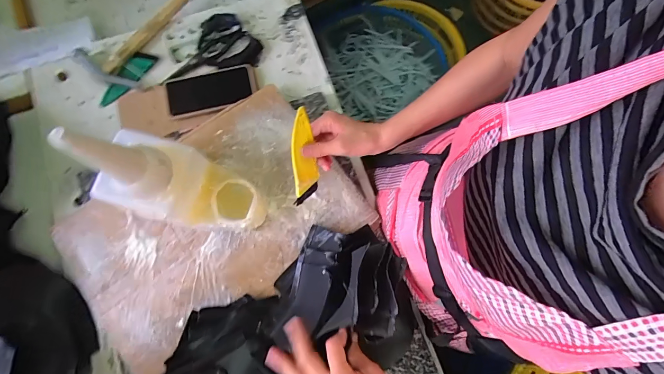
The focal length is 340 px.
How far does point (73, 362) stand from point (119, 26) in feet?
2.12

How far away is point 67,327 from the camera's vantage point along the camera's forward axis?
20.80 inches

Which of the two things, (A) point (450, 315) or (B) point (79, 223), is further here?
(B) point (79, 223)

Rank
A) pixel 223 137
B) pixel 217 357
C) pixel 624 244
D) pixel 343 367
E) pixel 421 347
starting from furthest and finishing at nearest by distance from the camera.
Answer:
pixel 223 137, pixel 421 347, pixel 217 357, pixel 343 367, pixel 624 244

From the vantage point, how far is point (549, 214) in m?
0.24

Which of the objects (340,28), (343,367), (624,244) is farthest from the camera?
(340,28)

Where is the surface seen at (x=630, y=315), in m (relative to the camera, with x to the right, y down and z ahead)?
(0.171, 0.073, 0.192)

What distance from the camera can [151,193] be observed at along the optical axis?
0.43 meters

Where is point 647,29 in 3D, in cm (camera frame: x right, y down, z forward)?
(17.9, -8.9, 19.0)

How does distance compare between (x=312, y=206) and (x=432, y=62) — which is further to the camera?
(x=432, y=62)

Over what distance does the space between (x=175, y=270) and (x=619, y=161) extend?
1.814ft

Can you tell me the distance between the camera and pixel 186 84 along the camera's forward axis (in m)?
0.63

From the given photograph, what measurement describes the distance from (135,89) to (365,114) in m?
0.79

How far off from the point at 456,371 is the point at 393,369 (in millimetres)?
435

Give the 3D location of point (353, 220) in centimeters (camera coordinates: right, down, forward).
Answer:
(3.6, 5.5, 55.8)

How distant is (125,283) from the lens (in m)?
0.53

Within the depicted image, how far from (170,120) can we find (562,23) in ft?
1.93

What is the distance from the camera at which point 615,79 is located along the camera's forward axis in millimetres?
179

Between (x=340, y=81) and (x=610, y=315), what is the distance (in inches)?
47.01

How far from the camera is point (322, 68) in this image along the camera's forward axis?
632 millimetres

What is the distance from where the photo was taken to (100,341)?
54.3 cm

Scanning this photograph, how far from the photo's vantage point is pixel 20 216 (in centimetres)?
57.9

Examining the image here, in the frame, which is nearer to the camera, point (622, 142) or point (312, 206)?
point (622, 142)
